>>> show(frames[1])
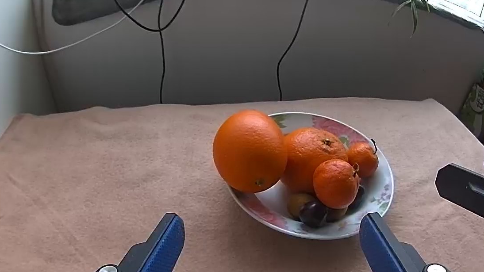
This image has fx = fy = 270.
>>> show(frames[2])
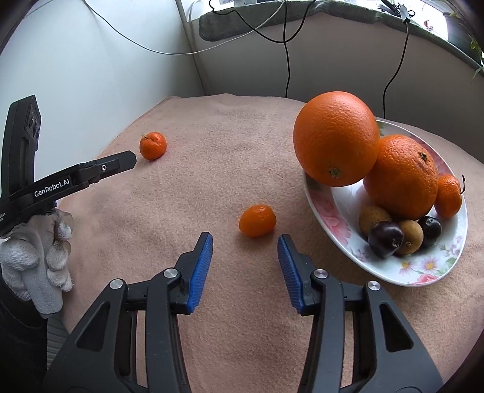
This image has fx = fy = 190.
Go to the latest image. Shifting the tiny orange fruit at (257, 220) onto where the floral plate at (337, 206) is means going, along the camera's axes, 2.4 inches to the right, 0.4 inches up and 0.2 inches back.
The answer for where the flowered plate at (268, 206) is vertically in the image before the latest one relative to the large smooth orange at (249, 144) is down.
